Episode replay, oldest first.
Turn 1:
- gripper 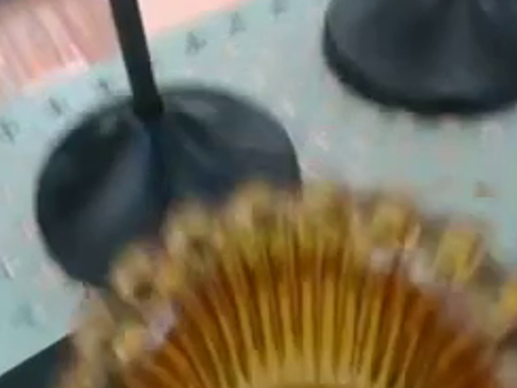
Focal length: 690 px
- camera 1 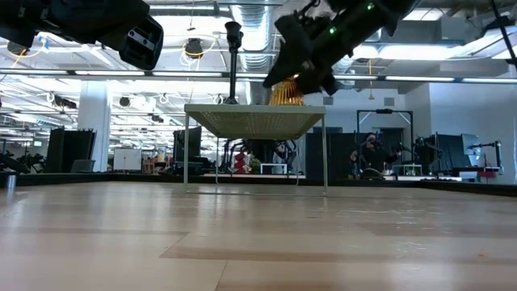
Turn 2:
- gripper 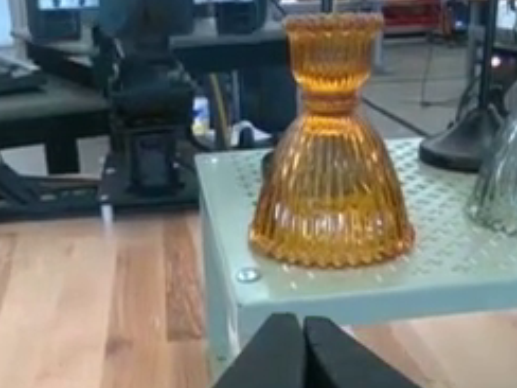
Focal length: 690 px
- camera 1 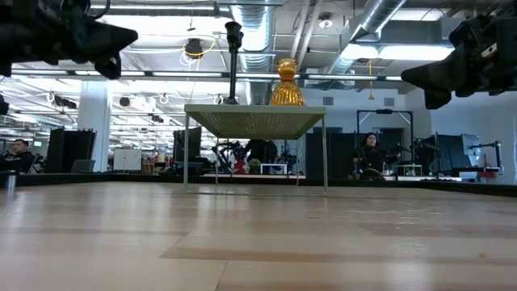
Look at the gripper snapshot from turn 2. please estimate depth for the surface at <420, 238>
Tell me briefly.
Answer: Looks like 28.7 cm.
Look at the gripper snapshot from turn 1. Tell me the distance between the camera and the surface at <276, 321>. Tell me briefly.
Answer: 7.3 cm from the camera.
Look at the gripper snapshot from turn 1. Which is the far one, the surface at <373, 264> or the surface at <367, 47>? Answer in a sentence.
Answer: I'd go with the surface at <367, 47>.
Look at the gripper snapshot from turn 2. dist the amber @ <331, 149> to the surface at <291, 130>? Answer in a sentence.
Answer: I get 2.1 cm.
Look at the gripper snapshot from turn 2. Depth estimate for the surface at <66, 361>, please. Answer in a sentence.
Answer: The surface at <66, 361> sits about 45.9 cm away.
